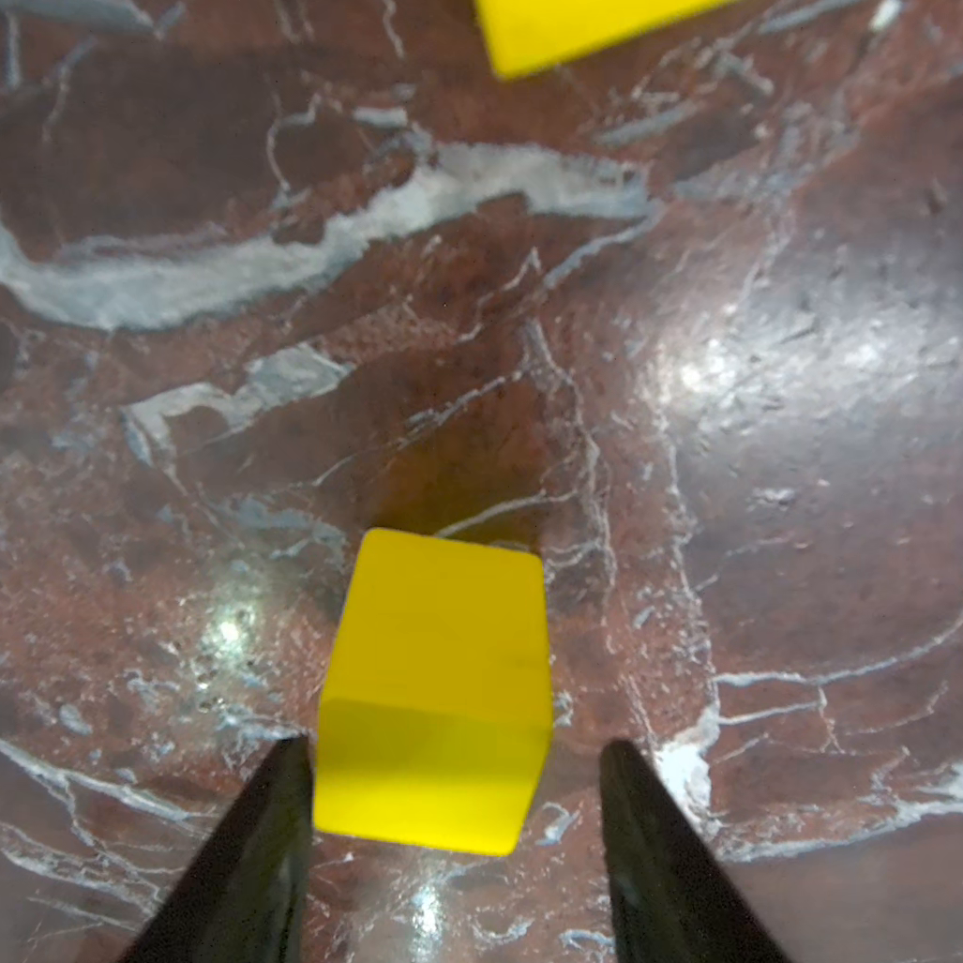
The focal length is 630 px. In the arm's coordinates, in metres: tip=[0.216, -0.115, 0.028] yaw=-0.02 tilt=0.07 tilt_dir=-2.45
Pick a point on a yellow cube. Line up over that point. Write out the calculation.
Yellow cube: pixel (439, 700)
Where the gripper would land: (458, 786)
Error right in the image ≈ -0.002 m
Error up in the image ≈ 0.022 m
Image right, in the arm's axes = (cos(yaw), sin(yaw)) = (cos(-0.02), sin(-0.02)) = (1.000, -0.020)
Image up, in the arm's axes = (-sin(yaw), cos(yaw)) = (0.020, 1.000)
Move = error right × image right + error up × image up = -0.002 × (1.000, -0.020) + 0.022 × (0.020, 1.000) = (-0.002, 0.022) m
New position = tip + move = (0.216, -0.115) + (-0.002, 0.022) = (0.214, -0.093) m
Distance to move = √((-0.002)² + 0.022²) = 0.022 m
Lined up before moving (within 0.02 m)? 0.022 ≥ 0.02, so no
